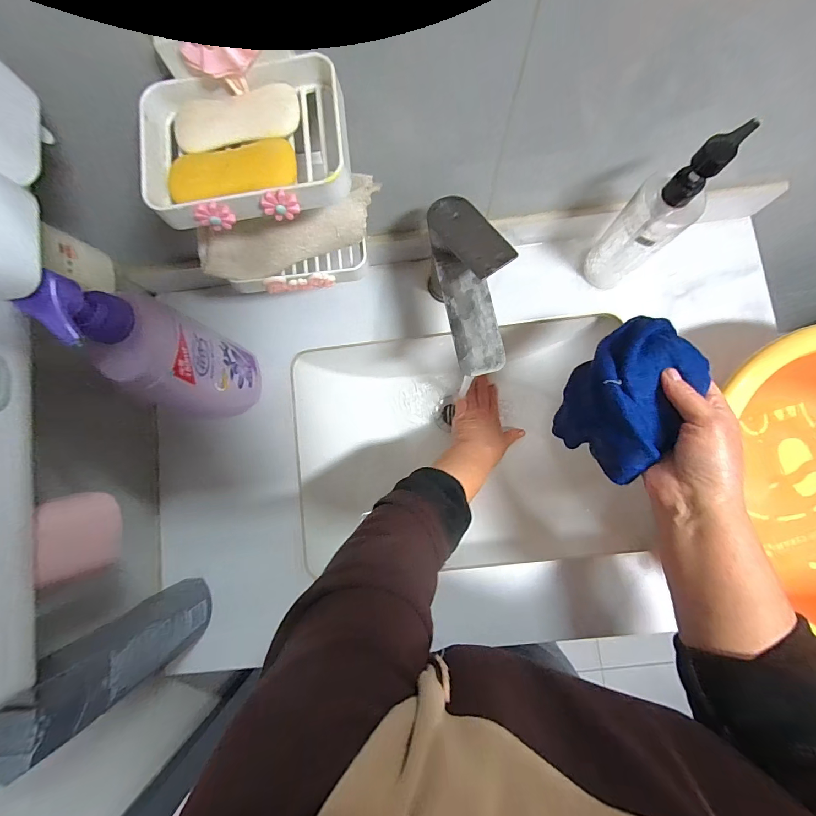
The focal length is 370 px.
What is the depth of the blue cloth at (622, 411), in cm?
36.1
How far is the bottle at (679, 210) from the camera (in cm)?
37.8
